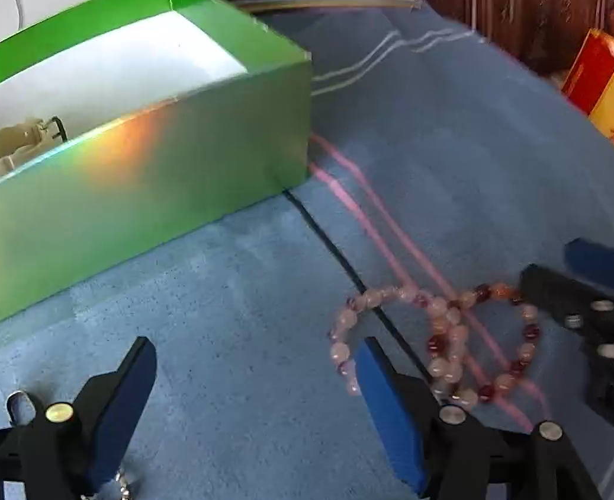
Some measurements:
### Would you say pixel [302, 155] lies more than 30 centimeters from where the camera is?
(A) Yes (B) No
(B) No

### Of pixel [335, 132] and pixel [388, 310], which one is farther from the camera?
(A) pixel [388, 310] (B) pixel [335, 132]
(B) pixel [335, 132]

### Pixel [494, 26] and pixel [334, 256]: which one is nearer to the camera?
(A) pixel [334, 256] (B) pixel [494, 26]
(A) pixel [334, 256]

